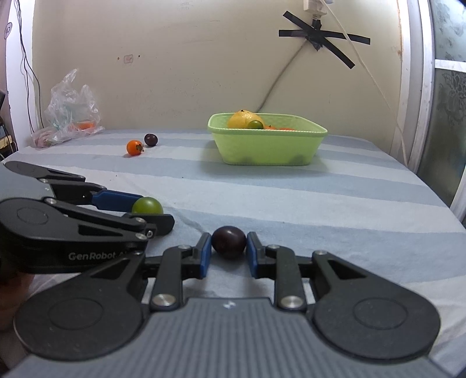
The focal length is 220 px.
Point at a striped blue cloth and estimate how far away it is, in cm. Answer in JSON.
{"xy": [356, 205], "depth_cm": 20.4}
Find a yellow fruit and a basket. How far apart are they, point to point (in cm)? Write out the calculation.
Yellow fruit: at (240, 120), depth ≈ 33.6 cm
Basket: at (240, 146), depth ≈ 27.8 cm
Offset across the image ≈ 5.5 cm
Depth offset = 33.6 - 27.8 = 5.8 cm
Total distance = sqrt(offset across the image^2 + depth offset^2) = sqrt(5.5^2 + 5.8^2) = 8.0 cm
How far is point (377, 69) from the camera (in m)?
0.39
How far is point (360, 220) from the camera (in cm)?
18.2
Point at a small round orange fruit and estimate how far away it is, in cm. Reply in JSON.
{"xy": [134, 147], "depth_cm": 34.1}
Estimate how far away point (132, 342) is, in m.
0.04
